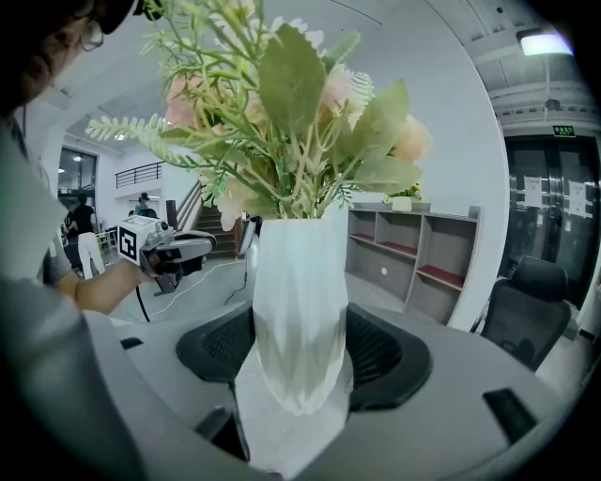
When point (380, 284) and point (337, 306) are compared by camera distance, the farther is point (380, 284).
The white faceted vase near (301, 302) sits 73 millimeters from the camera.
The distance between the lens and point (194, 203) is 3142 millimeters.
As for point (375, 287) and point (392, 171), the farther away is point (375, 287).
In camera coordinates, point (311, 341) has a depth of 72 millimeters.
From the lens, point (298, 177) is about 76 millimeters away.
